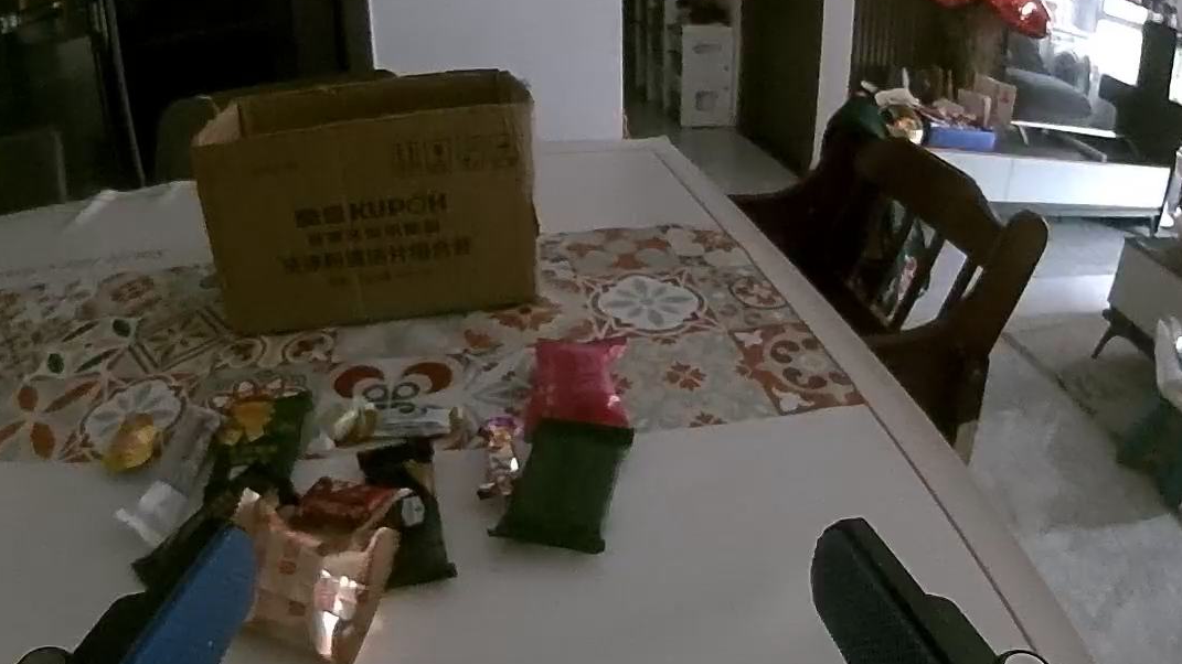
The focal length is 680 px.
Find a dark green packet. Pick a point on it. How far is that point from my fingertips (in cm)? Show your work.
Where the fingertips would meet: at (540, 507), depth ≈ 12.9 cm
Dark green packet: at (564, 488), depth ≈ 31.6 cm
Ahead = object depth − fingertip depth = 31.6 − 12.9 = 18.7 cm
Right of the fingertips ≈ 1.3 cm
Down from the fingertips ≈ 4.3 cm
Straight-line distance = √(ahead² + right² + down²) = √(18.7² + 1.3² + 4.3²) = 19.2 cm
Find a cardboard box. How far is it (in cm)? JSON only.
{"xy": [380, 200], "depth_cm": 43.0}
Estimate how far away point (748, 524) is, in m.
0.31
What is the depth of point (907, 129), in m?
2.04
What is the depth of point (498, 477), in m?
0.33
